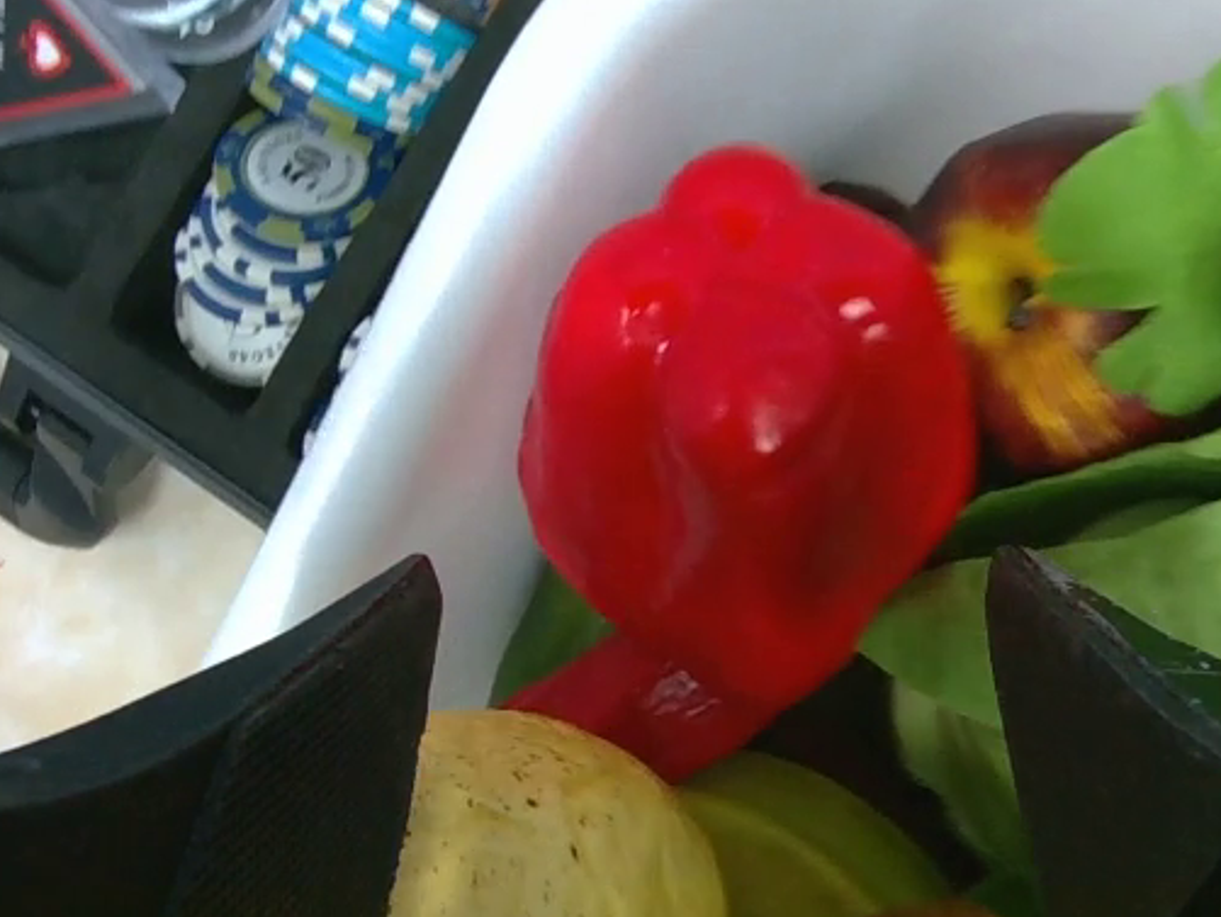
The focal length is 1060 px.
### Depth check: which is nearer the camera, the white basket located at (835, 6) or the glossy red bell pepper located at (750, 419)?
The glossy red bell pepper

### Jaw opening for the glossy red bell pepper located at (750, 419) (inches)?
2.7 in

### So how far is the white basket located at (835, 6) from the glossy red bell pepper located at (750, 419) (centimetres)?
6.5 cm

